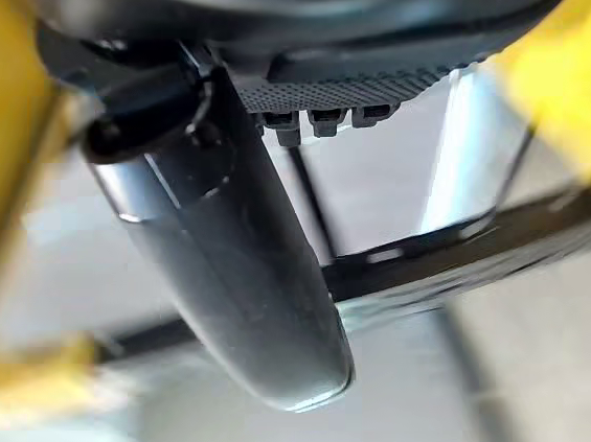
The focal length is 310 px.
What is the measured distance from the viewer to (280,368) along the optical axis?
0.243 feet

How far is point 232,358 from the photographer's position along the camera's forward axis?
0.234 feet

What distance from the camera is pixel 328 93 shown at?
7.0cm

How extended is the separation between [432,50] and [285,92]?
1.14 inches

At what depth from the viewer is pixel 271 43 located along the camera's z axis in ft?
0.17

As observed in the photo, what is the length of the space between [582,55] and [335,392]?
232 millimetres

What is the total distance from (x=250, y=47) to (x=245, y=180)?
2.2 cm

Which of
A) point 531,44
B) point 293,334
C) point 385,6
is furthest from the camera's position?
point 531,44

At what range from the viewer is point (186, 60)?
0.05m

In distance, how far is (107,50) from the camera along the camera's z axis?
0.05 metres

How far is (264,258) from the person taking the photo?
0.204 ft

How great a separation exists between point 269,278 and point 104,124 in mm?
40

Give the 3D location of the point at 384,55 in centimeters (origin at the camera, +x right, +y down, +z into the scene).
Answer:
(1.6, -3.0, 5.6)

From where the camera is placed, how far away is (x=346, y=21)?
4.7cm

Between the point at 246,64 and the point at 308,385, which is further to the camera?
the point at 308,385

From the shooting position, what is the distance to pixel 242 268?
0.06m

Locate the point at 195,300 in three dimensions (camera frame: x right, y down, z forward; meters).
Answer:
(-0.020, 0.016, 0.063)

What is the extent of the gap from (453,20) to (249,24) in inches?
1.23

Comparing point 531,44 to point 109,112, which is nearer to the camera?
point 109,112

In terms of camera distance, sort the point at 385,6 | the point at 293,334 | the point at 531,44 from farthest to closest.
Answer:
the point at 531,44 → the point at 293,334 → the point at 385,6

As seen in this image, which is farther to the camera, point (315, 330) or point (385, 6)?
point (315, 330)

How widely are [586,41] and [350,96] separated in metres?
0.20

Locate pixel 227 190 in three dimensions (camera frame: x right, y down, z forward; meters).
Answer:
(-0.012, -0.005, 0.054)
